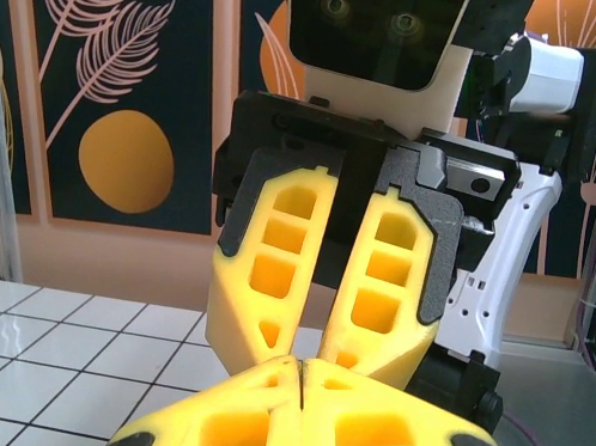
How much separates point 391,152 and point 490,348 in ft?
1.121

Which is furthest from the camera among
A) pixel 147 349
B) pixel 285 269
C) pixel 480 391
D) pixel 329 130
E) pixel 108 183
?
pixel 108 183

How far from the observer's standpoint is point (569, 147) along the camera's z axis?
1.432 feet

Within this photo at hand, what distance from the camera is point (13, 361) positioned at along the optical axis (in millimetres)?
625

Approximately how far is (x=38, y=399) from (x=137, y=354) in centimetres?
13.3

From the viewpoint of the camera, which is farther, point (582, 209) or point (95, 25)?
point (95, 25)

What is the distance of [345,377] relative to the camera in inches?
3.25

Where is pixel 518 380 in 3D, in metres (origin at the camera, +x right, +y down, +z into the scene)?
(0.304, 0.217, 0.658)

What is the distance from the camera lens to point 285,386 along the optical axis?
7.9 centimetres

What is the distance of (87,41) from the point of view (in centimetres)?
75.2

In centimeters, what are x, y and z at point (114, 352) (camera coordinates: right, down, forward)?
(-25.7, 18.1, 66.0)

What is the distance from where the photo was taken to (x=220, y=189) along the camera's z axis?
0.174 meters

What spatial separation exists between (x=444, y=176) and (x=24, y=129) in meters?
0.869

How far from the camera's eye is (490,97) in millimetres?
259

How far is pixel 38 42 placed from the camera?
76.6 centimetres

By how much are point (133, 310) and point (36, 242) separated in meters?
0.268

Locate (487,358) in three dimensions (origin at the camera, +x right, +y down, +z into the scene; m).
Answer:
(0.168, 0.120, 0.424)

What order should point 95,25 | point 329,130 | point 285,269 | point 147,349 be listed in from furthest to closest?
point 95,25 → point 147,349 → point 329,130 → point 285,269

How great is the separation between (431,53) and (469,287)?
14.16 inches

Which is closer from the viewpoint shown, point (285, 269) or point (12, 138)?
point (285, 269)

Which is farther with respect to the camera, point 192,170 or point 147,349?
point 192,170

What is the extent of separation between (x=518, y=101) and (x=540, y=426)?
1.390 feet

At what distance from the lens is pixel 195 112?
760mm
